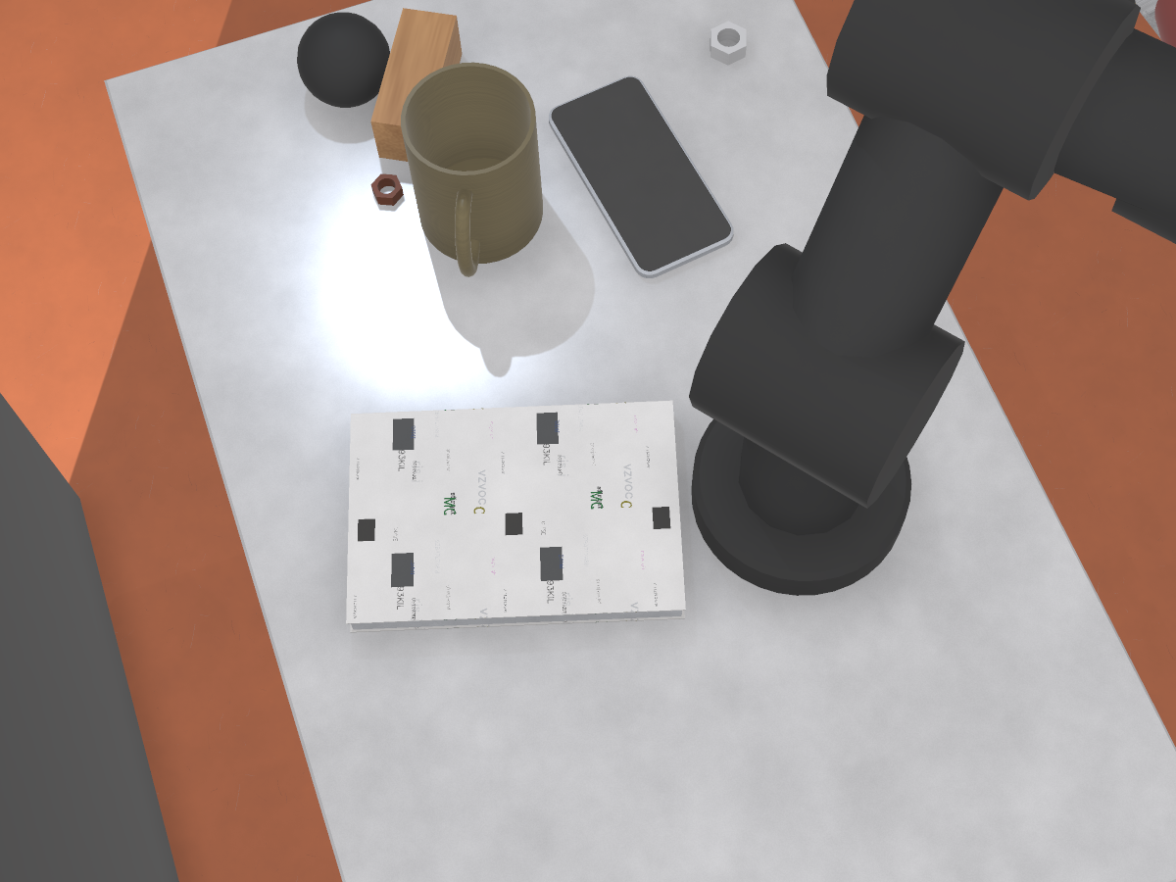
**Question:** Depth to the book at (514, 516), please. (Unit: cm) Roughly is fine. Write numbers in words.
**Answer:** One hundred eleven centimetres

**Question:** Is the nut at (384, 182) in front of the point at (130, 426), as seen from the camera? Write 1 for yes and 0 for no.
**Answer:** 1

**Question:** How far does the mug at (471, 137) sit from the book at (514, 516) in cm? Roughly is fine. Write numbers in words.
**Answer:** Twenty-eight centimetres

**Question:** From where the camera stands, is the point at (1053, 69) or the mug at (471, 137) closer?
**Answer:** The point at (1053, 69)

